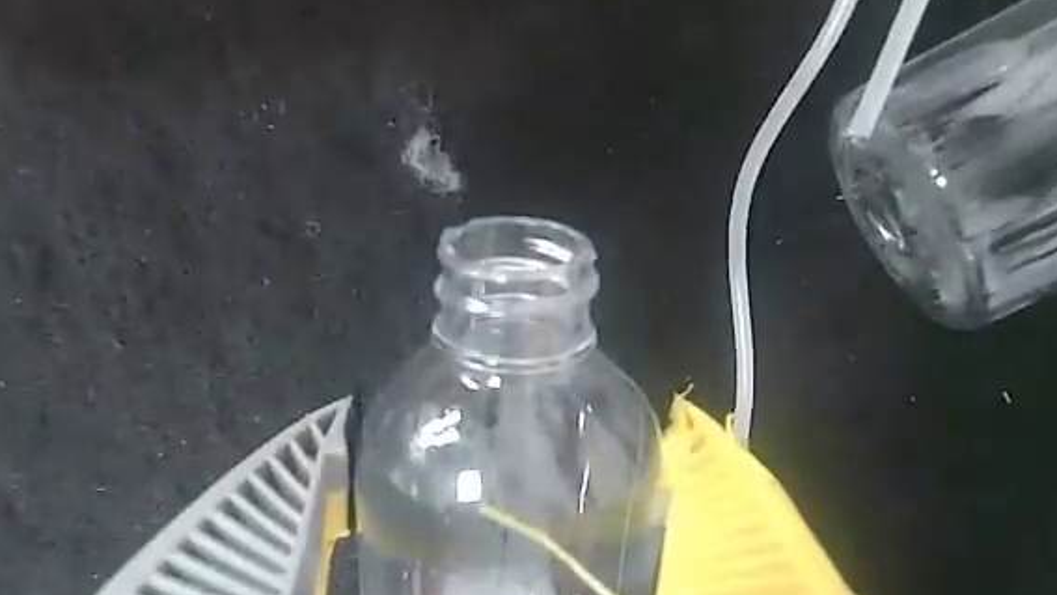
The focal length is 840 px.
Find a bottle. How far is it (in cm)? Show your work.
Pixel: (509, 416)
Endpoints: (356, 491), (658, 491)
Span in pixels = 658 - 356 = 302 px
Real span ≈ 4.4 cm
Depth = focal length · real span / span in pixels = 840 · 4.4 / 302 = 12.2 cm
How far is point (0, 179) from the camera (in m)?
0.20
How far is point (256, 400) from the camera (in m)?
0.20
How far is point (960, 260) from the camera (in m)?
0.13
